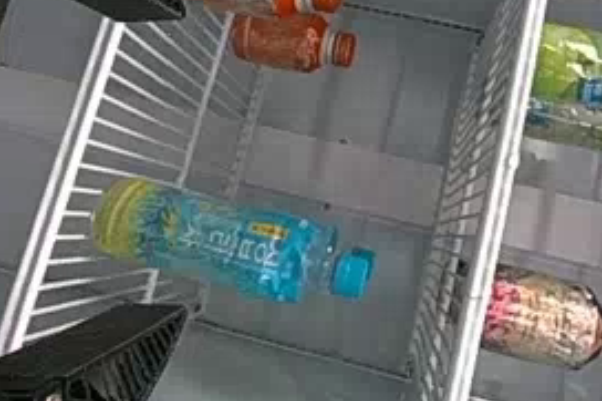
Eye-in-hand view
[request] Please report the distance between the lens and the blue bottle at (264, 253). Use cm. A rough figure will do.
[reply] About 34 centimeters.
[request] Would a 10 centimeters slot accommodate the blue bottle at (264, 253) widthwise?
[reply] Yep.
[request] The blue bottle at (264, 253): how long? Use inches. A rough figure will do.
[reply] About 8 inches.
